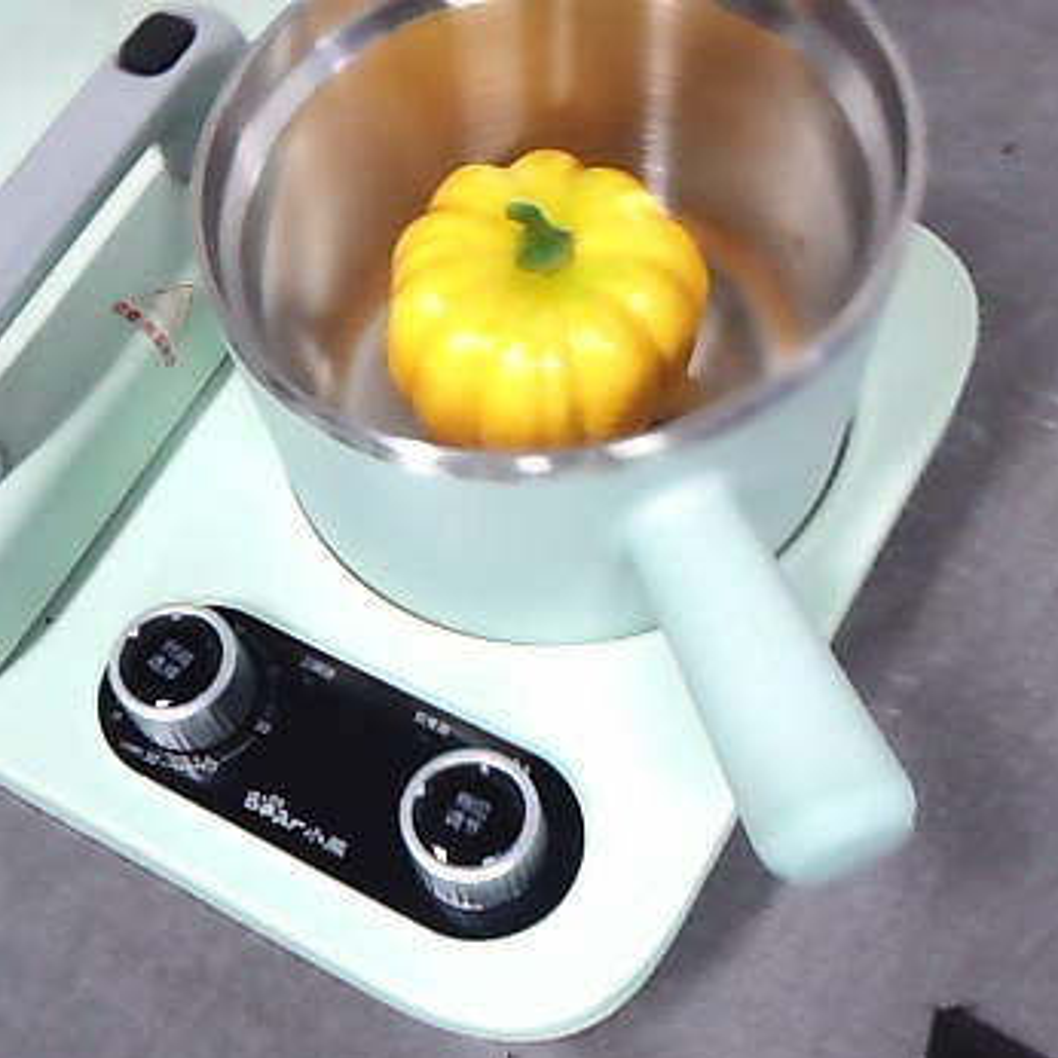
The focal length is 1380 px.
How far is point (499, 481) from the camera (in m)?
0.27
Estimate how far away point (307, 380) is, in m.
0.33
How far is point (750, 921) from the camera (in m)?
0.37
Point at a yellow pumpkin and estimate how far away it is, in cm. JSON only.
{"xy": [548, 298], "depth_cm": 32.4}
